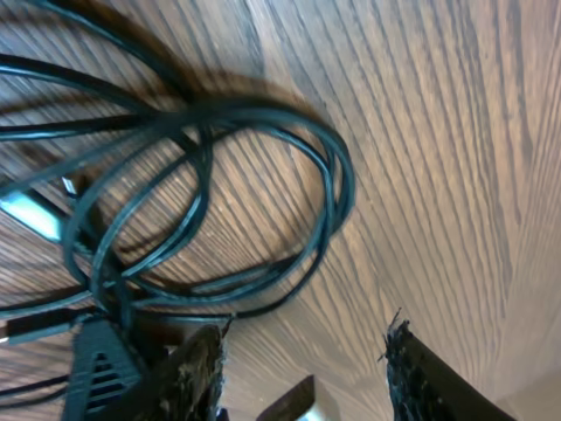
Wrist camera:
Between the spot at pixel <518, 32> and the spot at pixel <493, 339>, which is at greater depth? Answer in a sentence. Ranking the spot at pixel <518, 32> and the spot at pixel <493, 339> by depth, the farther comes out as the spot at pixel <493, 339>.
If you stretched a string from the spot at pixel <455, 325> straight to the spot at pixel <251, 367>, how long would it be (inches)? Answer in a sentence. The direct distance between the spot at pixel <455, 325> and the spot at pixel <251, 367> works out to 8.6in.
which one is more distant the spot at pixel <251, 367> or the spot at pixel <387, 55>
Answer in a sentence. Measured from the camera, the farther of the spot at pixel <251, 367> and the spot at pixel <387, 55> is the spot at pixel <251, 367>.
How far does the spot at pixel <455, 325> lie from the point of view of this shot (inches)? Answer in a sentence. As far as I can tell, the spot at pixel <455, 325> is 15.0in from the camera.
